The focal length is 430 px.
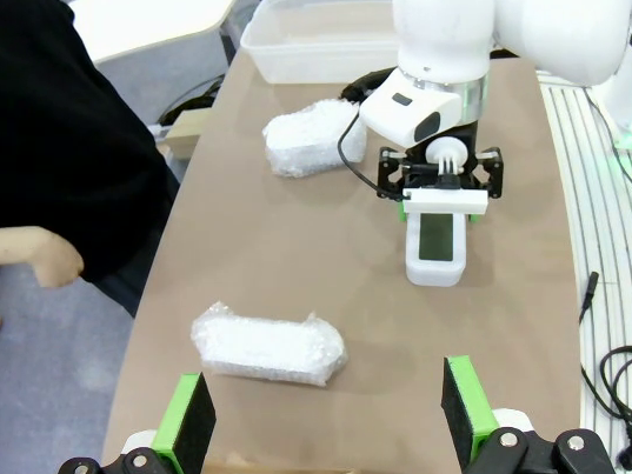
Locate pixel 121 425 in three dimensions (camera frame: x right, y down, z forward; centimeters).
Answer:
(-26.4, 25.1, 49.9)

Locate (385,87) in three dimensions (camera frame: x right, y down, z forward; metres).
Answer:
(0.064, -0.140, 0.382)

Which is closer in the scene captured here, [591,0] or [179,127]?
[591,0]

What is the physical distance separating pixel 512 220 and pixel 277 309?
33.7 centimetres

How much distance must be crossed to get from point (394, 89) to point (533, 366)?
1.135ft

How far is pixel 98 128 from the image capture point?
23.45 inches

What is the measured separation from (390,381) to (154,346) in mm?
319

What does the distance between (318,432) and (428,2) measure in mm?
448

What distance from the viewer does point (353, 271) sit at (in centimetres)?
54.8

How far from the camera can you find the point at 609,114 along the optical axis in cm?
74.4

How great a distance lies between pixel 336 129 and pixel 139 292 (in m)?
0.526

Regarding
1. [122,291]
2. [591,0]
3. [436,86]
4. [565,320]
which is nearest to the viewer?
[591,0]

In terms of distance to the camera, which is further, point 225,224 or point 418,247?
point 225,224

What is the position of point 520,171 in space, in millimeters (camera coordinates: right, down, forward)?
(300, -99, 576)

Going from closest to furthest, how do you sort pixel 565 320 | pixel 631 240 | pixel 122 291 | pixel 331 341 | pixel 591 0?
pixel 591 0, pixel 331 341, pixel 565 320, pixel 631 240, pixel 122 291

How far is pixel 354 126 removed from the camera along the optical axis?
58.7 cm

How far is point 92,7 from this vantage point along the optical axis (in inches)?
50.18

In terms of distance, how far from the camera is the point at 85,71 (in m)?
0.596

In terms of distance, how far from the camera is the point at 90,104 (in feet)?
1.927

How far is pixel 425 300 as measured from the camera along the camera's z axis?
1.674 feet

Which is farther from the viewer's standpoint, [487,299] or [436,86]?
[487,299]

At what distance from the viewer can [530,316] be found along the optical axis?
471 millimetres

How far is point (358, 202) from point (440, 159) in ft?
0.749
